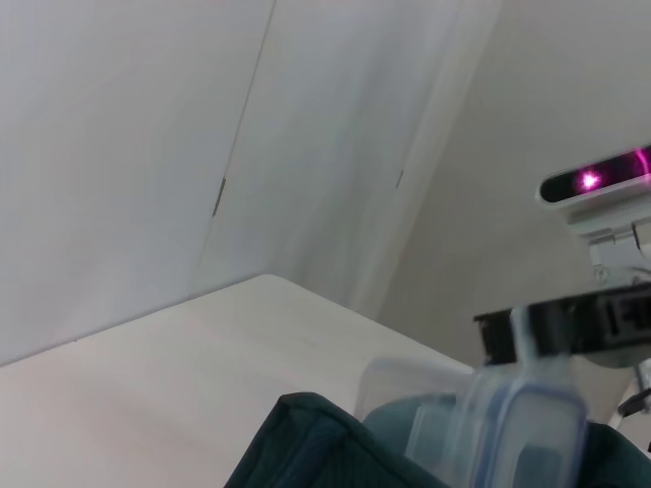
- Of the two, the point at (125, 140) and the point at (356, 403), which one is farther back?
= point at (356, 403)
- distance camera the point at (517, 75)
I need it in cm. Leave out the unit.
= 165.0
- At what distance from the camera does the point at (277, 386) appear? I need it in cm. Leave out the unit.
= 60.5
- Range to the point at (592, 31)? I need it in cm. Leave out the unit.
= 156.6
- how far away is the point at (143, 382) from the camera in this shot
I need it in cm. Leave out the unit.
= 53.3
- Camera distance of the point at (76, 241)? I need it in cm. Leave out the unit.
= 49.9
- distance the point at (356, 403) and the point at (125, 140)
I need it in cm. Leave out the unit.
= 32.1
